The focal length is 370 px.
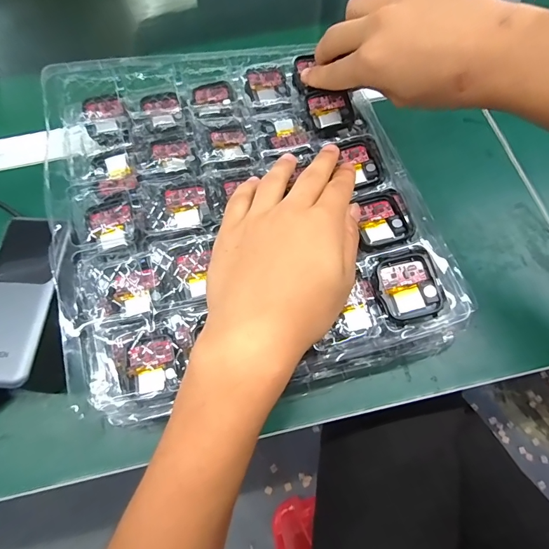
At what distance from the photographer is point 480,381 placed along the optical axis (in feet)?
0.955

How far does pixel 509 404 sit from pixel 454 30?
1036 millimetres

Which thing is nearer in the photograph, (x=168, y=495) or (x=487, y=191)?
(x=168, y=495)

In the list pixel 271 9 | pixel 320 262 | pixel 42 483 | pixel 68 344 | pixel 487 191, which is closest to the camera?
pixel 320 262

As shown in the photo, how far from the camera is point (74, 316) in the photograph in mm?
253

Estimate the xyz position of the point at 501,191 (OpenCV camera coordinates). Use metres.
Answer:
(0.218, -0.080, 0.359)

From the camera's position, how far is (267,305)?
0.666ft

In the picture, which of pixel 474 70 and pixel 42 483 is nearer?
pixel 474 70

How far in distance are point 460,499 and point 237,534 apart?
648mm

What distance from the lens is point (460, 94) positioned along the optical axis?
9.66 inches

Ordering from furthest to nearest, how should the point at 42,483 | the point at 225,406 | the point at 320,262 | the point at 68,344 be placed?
the point at 42,483 → the point at 68,344 → the point at 320,262 → the point at 225,406

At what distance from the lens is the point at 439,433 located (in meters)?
0.395

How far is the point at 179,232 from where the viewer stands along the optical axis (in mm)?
280

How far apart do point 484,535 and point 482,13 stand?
0.442m

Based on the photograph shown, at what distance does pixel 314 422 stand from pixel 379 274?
0.124m

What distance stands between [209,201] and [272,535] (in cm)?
86.7

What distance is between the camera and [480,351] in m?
0.300

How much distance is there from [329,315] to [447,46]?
0.185 meters

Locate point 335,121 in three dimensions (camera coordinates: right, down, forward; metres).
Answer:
(0.051, -0.129, 0.314)

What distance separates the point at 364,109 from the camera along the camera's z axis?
331mm

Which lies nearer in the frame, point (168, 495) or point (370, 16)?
point (168, 495)

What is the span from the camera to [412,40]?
0.791ft

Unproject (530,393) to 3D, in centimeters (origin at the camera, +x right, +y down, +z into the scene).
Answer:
(68.6, 31.9, 99.9)
